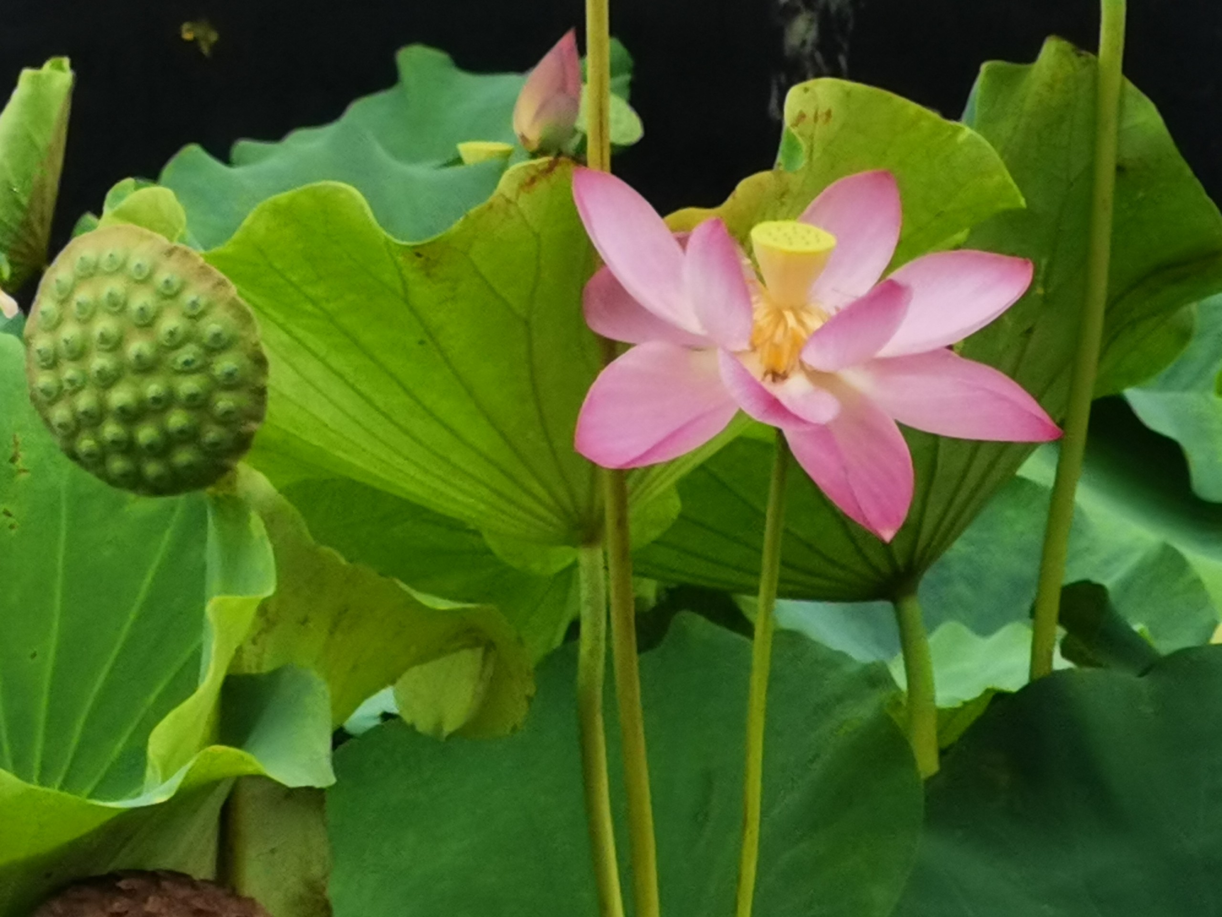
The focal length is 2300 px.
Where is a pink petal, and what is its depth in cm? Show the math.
Pixel: (957, 399)
Opposite edges: (862, 372), (1059, 431)
Span in pixels = √((1059 - 862)² + (431 - 372)²) = 206 px
True span ≈ 7.6 cm
Distance = focal length × true span / span in pixels = 2300 × 7.6 / 206 = 84.9 cm
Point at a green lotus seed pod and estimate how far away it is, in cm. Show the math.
Pixel: (145, 361)
Opposite edges: (77, 239), (212, 483)
Span in pixels = √((212 - 77)² + (483 - 239)²) = 279 px
True span ≈ 9.9 cm
Distance = focal length × true span / span in pixels = 2300 × 9.9 / 279 = 81.6 cm
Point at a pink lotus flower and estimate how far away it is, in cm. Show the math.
Pixel: (793, 341)
Opposite edges: (584, 304), (1057, 429)
Span in pixels = √((1057 - 584)² + (429 - 304)²) = 489 px
True span ≈ 17.9 cm
Distance = focal length × true span / span in pixels = 2300 × 17.9 / 489 = 84.2 cm
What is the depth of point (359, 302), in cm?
93.3
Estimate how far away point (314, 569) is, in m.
0.947
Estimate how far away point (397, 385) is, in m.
0.954
